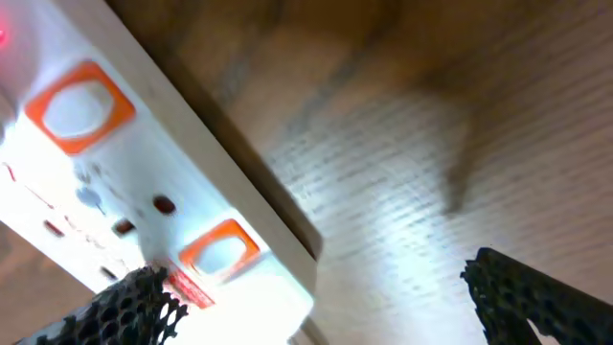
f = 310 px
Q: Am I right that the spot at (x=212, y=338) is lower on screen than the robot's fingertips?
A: yes
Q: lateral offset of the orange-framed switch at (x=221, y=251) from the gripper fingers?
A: left 0.025 m
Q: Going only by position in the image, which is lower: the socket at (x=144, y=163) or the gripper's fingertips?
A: the gripper's fingertips
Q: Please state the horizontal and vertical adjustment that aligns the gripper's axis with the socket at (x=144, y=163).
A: left 0.043 m / up 0.038 m
